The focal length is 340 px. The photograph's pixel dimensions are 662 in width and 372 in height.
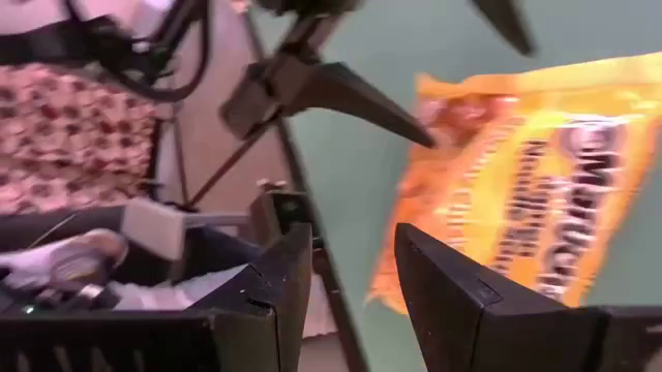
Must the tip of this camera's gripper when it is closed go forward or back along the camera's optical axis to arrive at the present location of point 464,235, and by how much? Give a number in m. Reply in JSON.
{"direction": "forward", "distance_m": 0.055}

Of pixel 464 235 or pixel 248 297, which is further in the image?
pixel 464 235

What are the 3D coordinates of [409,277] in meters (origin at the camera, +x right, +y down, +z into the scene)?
(0.022, 0.027, 0.095)

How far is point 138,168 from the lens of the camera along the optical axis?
6.133 feet

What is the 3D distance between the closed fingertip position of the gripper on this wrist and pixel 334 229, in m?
0.16

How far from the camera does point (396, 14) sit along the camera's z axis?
26.8 centimetres

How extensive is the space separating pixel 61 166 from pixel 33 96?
41.4cm

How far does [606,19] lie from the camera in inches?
6.81

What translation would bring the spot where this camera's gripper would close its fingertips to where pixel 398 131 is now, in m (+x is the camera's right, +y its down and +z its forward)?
(0.025, -0.046, 0.067)

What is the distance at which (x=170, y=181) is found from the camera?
195.1 centimetres

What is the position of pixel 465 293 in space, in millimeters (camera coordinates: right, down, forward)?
(27, 22, 66)

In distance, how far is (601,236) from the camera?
133 millimetres

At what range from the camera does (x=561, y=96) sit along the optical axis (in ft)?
0.51

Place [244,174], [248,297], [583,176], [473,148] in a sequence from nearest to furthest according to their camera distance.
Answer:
1. [248,297]
2. [583,176]
3. [473,148]
4. [244,174]

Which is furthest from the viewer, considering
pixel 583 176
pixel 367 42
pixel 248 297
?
pixel 367 42

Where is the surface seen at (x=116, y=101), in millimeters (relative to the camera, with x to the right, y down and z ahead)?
(-1228, -470, 1905)

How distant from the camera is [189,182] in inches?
71.52

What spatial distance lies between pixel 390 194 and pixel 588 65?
131 mm

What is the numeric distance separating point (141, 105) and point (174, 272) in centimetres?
164.6

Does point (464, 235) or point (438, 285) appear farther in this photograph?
point (464, 235)

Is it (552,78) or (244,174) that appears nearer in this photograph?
(552,78)

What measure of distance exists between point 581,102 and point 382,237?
13.9 cm

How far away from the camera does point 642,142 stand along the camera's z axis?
133 mm

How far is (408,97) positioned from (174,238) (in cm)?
55.3

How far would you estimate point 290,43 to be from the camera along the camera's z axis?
0.16m

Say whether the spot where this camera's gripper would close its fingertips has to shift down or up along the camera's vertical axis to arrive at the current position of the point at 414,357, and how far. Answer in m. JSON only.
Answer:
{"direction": "down", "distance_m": 0.089}

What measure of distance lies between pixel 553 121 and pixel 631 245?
2.69 inches
